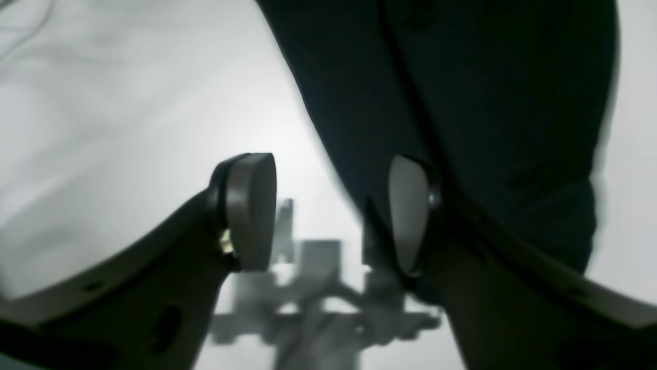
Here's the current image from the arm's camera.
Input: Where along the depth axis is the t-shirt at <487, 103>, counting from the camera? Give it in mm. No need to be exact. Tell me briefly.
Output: The estimated depth of the t-shirt at <487, 103> from the camera is 199mm.
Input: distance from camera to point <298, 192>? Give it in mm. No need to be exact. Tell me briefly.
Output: Measured from the camera, point <298, 192> is 213mm away.
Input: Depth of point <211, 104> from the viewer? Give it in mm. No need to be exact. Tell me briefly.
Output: The range from the camera to point <211, 104> is 207mm.
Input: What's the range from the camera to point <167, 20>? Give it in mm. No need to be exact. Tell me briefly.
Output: The camera is separated from point <167, 20> by 206mm.
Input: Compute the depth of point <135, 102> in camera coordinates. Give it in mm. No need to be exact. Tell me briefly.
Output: Point <135, 102> sits 204mm from the camera.
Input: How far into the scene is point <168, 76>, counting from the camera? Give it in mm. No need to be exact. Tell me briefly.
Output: The distance from the camera to point <168, 76> is 205mm.
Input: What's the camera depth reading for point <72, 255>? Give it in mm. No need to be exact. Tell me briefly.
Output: Point <72, 255> is at a depth of 202mm.
